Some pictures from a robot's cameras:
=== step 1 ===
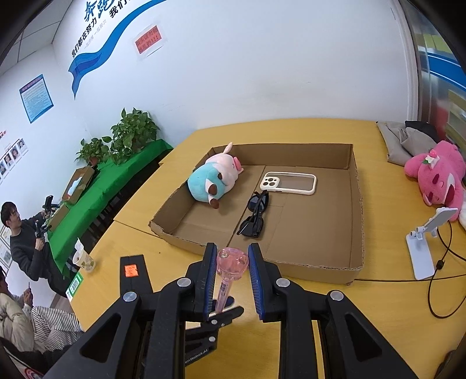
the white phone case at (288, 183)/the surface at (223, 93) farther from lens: The surface at (223, 93).
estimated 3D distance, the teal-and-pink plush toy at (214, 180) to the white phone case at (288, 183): 7.8 inches.
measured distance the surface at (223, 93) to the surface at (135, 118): 27.9 inches.
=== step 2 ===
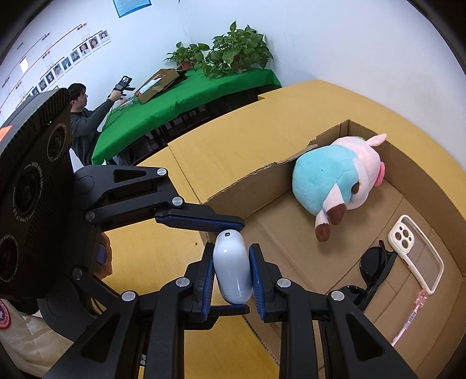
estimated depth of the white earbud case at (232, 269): 3.6 inches.
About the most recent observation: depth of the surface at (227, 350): 7.0 inches.
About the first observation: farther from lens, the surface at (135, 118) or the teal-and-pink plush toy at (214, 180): The surface at (135, 118).
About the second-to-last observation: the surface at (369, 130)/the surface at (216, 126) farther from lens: The surface at (216, 126).
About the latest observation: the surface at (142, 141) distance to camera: 41.5 inches.
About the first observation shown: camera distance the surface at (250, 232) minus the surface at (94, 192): -24.2 inches.
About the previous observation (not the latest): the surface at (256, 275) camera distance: 3.3 inches.
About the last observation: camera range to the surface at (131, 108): 44.9 inches.
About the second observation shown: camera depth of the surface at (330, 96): 20.8 inches.
